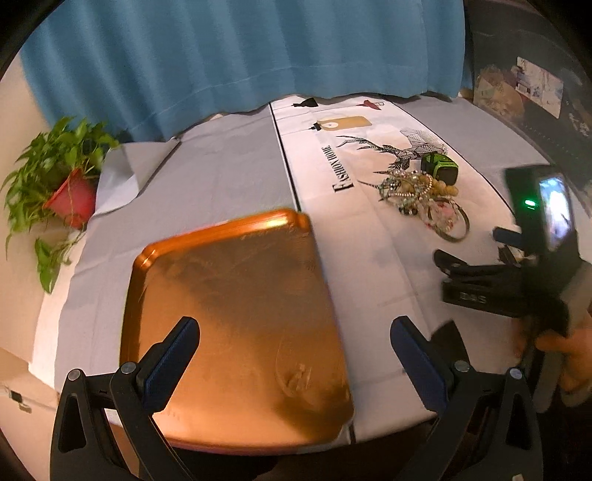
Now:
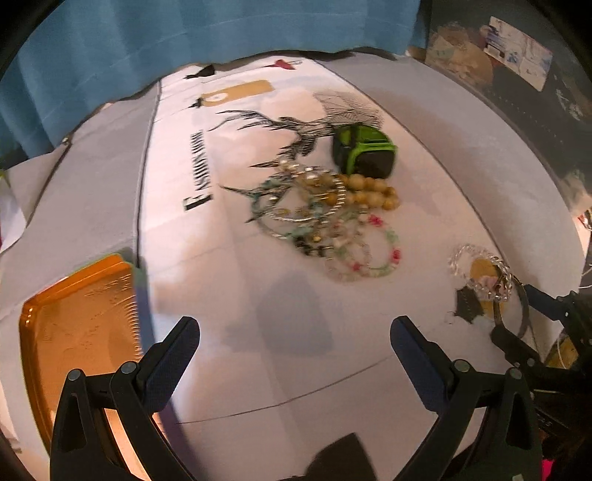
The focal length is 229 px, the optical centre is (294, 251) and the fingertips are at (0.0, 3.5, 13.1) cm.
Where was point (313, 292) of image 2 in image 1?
[422, 238]
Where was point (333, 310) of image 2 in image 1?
[434, 248]
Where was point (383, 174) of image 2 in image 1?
[451, 182]
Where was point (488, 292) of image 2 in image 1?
[519, 251]
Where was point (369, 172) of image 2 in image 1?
[444, 180]
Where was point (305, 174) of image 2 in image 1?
[410, 175]
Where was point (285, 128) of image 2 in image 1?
[388, 152]
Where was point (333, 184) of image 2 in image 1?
[428, 181]
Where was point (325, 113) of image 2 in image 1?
[410, 145]
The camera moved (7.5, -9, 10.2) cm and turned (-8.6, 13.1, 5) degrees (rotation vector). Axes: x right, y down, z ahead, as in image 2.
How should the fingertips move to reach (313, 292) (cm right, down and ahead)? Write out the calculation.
Match in image 1: (422, 238)
Lens distortion: large, but it has little effect on this depth
Corrected for the turn = (422, 238) rotated by (8.6, -13.1, -5) degrees = (359, 197)
Shift in y = 197 − 292 = -95 px
Pixels from centre = 197 − 251 = -54 px
Depth = (focal length × move down − pixels from centre × move ahead) / shift = (229 × (-9) − (-54) × 10.2) / (-95) = (-2061 − (-550.8)) / (-95) = -1510.2 / (-95) = 15.9 cm
Right of the camera = (x − centre x) × depth / focal length = (313 − 294) × 15.9 / 229 = 1.3 cm
Down from the camera = (y − centre y) × depth / focal length = (292 − 251) × 15.9 / 229 = 2.8 cm
Offset = (right, down, depth) − fingertips = (1.3, 2.8, 15.9) − (0.0, 3.5, 13.1) = (1.3, -0.7, 2.8) cm
Would closing now pinch that exact spot? no
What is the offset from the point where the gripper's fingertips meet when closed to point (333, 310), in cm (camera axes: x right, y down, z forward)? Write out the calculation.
Match in image 1: (434, 248)
Lens distortion: large, but it has little effect on this depth
Corrected for the turn = (434, 248) rotated by (8.6, -13.1, -5) degrees = (369, 206)
Shift in y = 206 − 310 = -104 px
Pixels from centre = 206 − 251 = -45 px
Depth = (focal length × move down − pixels from centre × move ahead) / shift = (229 × (-9) − (-45) × 10.2) / (-104) = (-2061 − (-459)) / (-104) = -1602 / (-104) = 15.4 cm
Right of the camera ≈ 2.7 cm
Down from the camera ≈ 4.1 cm
Offset = (right, down, depth) − fingertips = (2.7, 4.1, 15.4) − (0.0, 3.5, 13.1) = (2.7, 0.6, 2.3) cm
Would closing now pinch that exact spot? no
